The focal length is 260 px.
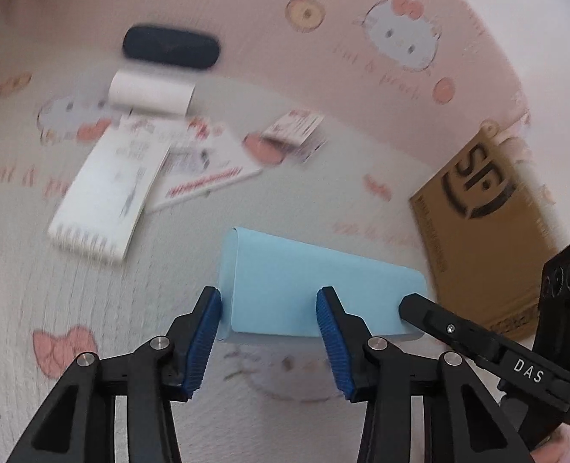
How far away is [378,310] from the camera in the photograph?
14.7 cm

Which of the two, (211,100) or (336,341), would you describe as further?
(211,100)

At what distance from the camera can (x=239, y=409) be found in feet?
0.52

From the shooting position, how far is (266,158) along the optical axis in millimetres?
309

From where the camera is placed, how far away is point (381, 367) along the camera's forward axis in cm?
6.8

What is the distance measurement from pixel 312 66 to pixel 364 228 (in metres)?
0.29

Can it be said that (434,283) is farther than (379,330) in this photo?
Yes

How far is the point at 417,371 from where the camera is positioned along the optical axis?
0.226 ft

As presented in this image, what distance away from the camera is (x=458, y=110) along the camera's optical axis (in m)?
0.49

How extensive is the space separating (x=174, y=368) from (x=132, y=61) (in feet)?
1.40

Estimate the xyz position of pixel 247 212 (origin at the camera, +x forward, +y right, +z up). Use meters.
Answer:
(0.256, -0.037, 0.019)

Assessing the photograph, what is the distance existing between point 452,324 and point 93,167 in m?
0.30

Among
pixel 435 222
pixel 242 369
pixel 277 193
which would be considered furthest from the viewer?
pixel 435 222

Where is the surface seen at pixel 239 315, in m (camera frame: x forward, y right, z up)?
(0.109, -0.020, -0.037)

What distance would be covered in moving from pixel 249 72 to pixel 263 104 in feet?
0.25

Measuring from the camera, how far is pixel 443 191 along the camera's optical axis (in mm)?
359

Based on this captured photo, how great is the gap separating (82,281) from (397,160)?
0.54 meters

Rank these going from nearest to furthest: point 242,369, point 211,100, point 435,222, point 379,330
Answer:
point 379,330 < point 242,369 < point 211,100 < point 435,222

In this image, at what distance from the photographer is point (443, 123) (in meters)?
0.51

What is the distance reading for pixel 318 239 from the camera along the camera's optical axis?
11.09 inches

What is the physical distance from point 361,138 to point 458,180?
0.20 meters

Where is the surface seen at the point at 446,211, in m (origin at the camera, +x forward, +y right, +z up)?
(0.349, 0.250, 0.030)

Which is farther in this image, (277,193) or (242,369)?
(277,193)
